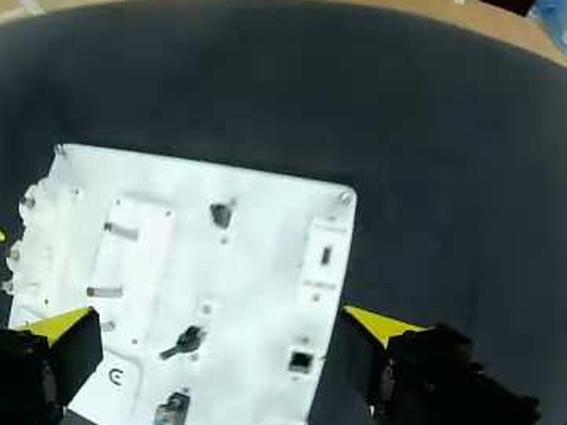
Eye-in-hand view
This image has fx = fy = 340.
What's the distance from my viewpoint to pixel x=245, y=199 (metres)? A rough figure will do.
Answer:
Somewhere near 0.26 m.
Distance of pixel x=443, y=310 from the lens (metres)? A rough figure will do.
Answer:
The camera is 0.24 m from pixel x=443, y=310.
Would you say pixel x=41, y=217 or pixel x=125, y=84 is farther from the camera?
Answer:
I think pixel x=125, y=84.
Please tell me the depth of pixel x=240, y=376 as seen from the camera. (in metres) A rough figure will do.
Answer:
Its depth is about 0.23 m.
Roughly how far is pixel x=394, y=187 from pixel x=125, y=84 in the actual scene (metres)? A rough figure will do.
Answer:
The distance is about 0.29 m.
